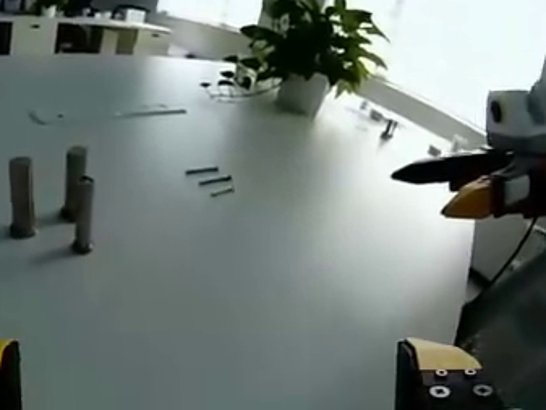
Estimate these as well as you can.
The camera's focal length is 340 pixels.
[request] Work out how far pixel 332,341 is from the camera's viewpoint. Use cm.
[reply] 25.7 cm
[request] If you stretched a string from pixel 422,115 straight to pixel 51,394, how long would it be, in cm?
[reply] 256.2 cm
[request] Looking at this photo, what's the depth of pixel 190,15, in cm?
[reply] 343.6 cm
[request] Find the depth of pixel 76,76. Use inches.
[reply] 25.7 in
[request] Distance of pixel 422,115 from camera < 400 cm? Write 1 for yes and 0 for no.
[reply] 1
